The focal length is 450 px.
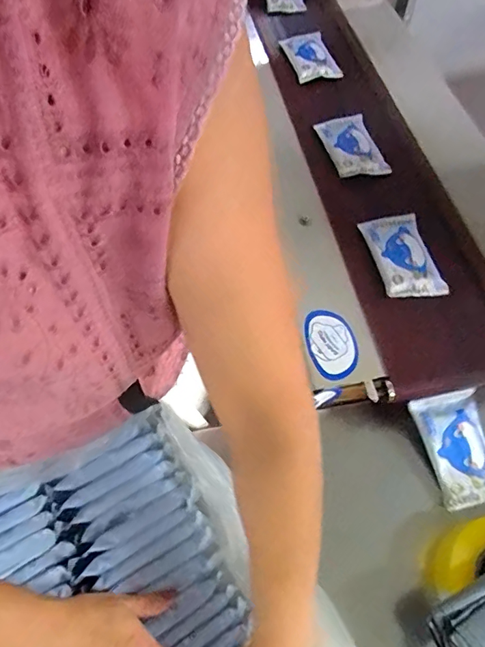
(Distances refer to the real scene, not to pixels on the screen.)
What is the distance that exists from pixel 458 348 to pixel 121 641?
1.692 feet

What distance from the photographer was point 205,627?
453mm

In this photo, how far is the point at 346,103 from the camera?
0.84m

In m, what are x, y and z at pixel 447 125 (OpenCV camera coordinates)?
(0.413, -0.398, 0.908)

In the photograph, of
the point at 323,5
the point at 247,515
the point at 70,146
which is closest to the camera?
the point at 70,146

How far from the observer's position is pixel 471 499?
57.5cm

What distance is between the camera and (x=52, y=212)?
20.8cm

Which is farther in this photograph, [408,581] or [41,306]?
[408,581]

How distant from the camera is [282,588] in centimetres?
36.4

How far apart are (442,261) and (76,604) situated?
61.9 cm

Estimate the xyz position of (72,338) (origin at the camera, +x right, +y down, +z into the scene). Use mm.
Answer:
(-102, 9, 270)

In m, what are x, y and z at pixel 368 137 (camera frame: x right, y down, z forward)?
(0.215, -0.317, 0.771)

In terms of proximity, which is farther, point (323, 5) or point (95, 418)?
point (323, 5)

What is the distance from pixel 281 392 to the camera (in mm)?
296

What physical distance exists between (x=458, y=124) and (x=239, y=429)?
82.9 cm

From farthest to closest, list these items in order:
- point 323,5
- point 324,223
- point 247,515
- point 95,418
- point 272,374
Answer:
point 323,5 → point 324,223 → point 95,418 → point 247,515 → point 272,374

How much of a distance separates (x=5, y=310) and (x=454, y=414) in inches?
22.10

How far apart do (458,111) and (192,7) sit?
885 millimetres

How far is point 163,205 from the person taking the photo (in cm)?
20.8

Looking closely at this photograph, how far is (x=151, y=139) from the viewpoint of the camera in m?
0.19

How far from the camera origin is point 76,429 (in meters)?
0.45

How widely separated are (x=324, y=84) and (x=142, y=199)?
776mm

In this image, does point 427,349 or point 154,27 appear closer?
point 154,27
